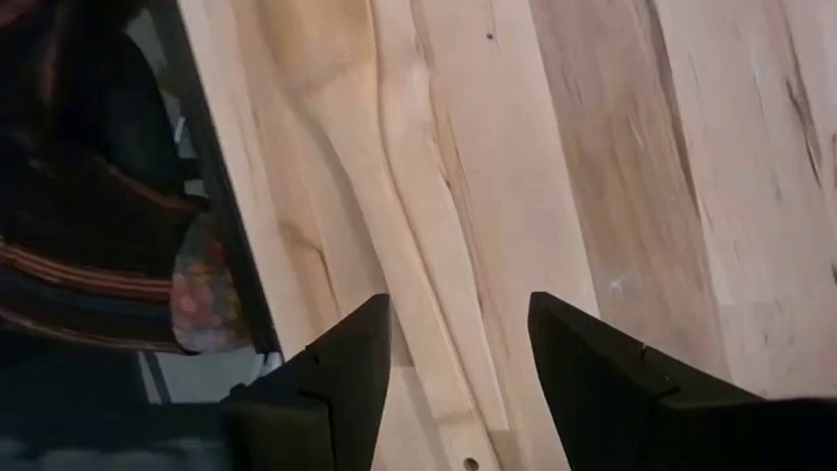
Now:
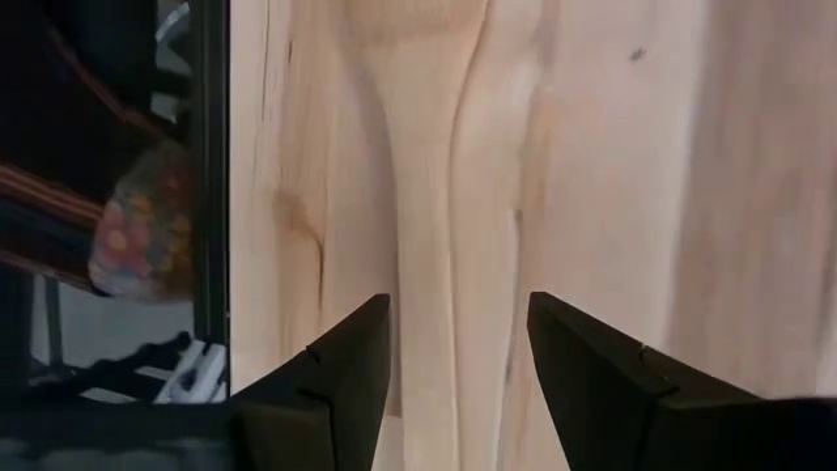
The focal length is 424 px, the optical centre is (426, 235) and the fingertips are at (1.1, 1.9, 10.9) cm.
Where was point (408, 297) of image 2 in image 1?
[390, 269]
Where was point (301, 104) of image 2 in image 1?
[274, 153]
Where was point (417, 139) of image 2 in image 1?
[357, 148]
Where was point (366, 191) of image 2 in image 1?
[337, 200]
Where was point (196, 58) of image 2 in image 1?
[196, 143]
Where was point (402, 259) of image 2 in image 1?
[375, 243]
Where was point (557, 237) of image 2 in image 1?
[481, 189]
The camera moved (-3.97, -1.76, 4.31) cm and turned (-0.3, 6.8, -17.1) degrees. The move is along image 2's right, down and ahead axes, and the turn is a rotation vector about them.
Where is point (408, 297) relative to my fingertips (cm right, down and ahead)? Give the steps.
In image 1: (390, 269)
Lens distortion: small
Without the rotation = (390, 269) rotated by (0.3, -6.8, 17.1) degrees = (331, 248)
Parallax in x = 331 - 408 = -77 px
Pixels from centre = 331 - 426 = -95 px
Depth = (focal length * move right - pixels from centre * move ahead) / parallax = (424 * (-3.97) - (-95) * 4.31) / (-77) = (-1683.28 - (-409.45)) / (-77) = -1273.83 / (-77) = 16.5 cm
Right of the camera = (x - centre x) * depth / focal length = (408 - 426) * 16.5 / 424 = -0.7 cm
Down from the camera = (y - centre y) * depth / focal length = (297 - 235) * 16.5 / 424 = 2.4 cm
Offset = (right, down, depth) - fingertips = (-0.7, 2.4, 16.5) - (1.1, 1.9, 10.9) = (-1.8, 0.5, 5.6) cm
If I closed now, would that point be between the fingertips? no
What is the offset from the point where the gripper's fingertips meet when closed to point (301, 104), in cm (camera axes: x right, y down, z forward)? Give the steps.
In image 1: (274, 153)
Lens distortion: small
Without the rotation = (274, 153) rotated by (0.3, -6.8, 17.1) degrees = (248, 96)
Parallax in x = 248 - 301 = -53 px
Pixels from centre = 248 - 426 = -178 px
Depth = (focal length * move right - pixels from centre * move ahead) / parallax = (424 * (-3.97) - (-178) * 4.31) / (-53) = (-1683.28 - (-767.18)) / (-53) = -916.1 / (-53) = 17.3 cm
Right of the camera = (x - centre x) * depth / focal length = (301 - 426) * 17.3 / 424 = -5.1 cm
Down from the camera = (y - centre y) * depth / focal length = (104 - 235) * 17.3 / 424 = -5.3 cm
Offset = (right, down, depth) - fingertips = (-5.1, -5.3, 17.3) - (1.1, 1.9, 10.9) = (-6.2, -7.2, 6.4) cm
If I closed now, would that point be between the fingertips? no
